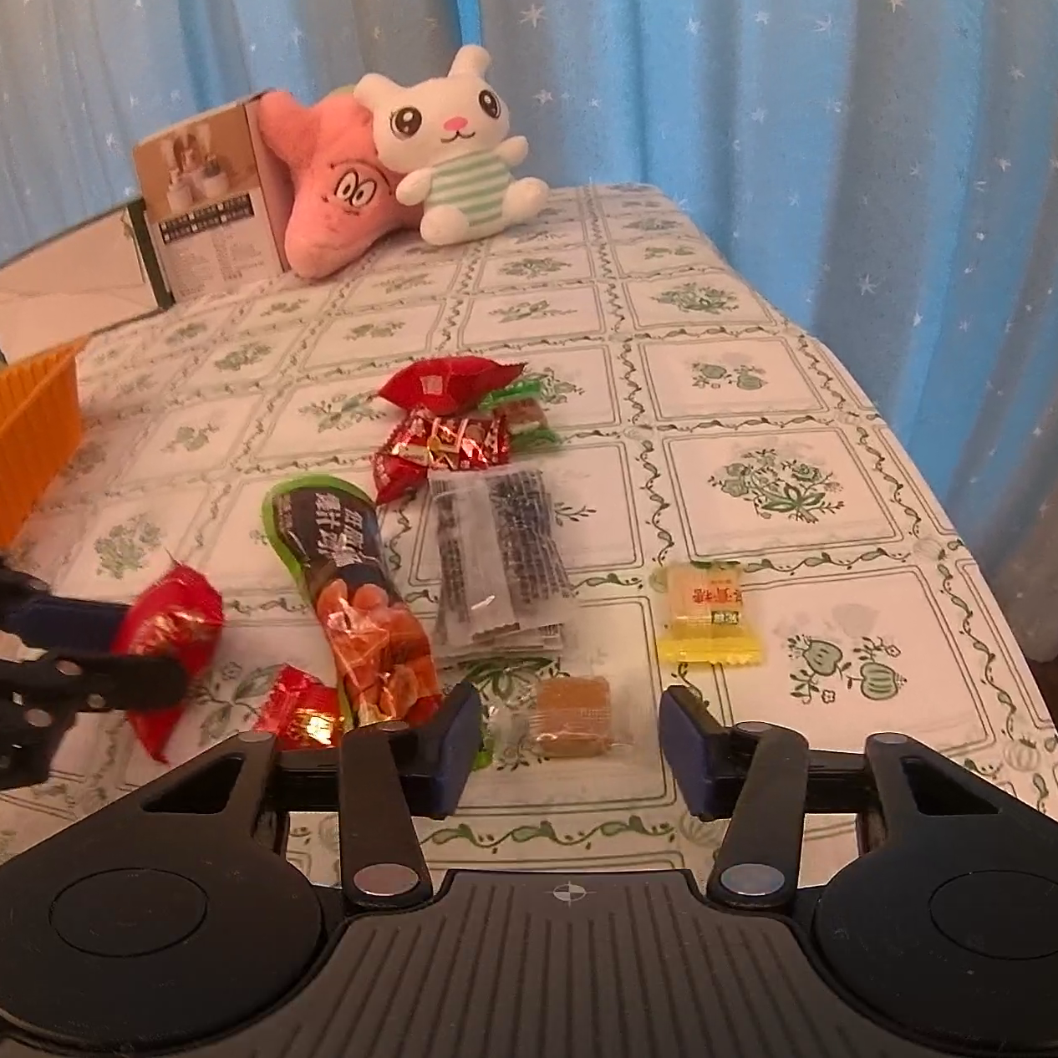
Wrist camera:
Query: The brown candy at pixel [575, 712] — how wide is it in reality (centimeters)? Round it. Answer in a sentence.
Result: Edge to edge, the brown candy at pixel [575, 712] spans 2 centimeters.
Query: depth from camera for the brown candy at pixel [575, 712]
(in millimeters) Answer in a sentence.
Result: The brown candy at pixel [575, 712] lies at roughly 169 millimeters from the camera.
